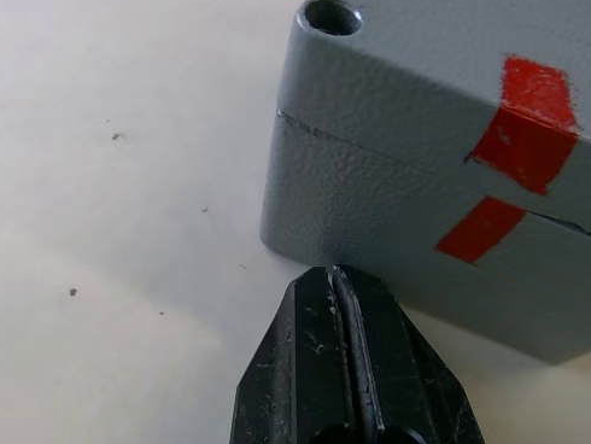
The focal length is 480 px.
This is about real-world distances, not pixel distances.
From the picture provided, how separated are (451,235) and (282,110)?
0.032m

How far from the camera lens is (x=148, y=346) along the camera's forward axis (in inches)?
3.52

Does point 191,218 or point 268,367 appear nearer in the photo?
point 268,367

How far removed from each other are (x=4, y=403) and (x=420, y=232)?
0.079 m

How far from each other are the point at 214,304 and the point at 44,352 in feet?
0.110

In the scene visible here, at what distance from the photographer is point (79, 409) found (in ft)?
0.272

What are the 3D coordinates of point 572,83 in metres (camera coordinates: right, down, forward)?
(0.034, -0.017, 0.060)

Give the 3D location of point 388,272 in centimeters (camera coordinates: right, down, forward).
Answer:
(1.7, 0.9, 8.7)

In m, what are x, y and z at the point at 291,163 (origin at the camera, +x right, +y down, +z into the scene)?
(-0.001, -0.009, 0.071)

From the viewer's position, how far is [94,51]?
0.126 meters

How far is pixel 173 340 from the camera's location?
90 millimetres

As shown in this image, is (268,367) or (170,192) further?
(170,192)

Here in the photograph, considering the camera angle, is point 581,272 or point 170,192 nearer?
point 581,272

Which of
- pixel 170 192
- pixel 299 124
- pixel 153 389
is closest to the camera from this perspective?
pixel 299 124

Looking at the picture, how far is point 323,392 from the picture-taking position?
0.197 ft

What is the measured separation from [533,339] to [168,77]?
10.6 centimetres

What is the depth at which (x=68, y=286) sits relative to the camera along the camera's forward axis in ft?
0.311

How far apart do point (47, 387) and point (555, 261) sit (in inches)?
3.52

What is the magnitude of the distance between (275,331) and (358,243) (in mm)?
21

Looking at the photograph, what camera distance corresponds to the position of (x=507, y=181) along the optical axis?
64mm

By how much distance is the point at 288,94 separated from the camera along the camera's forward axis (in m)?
0.062

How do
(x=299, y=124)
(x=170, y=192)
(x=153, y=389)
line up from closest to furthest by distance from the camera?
(x=299, y=124) < (x=153, y=389) < (x=170, y=192)

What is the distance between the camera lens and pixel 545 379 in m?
0.099
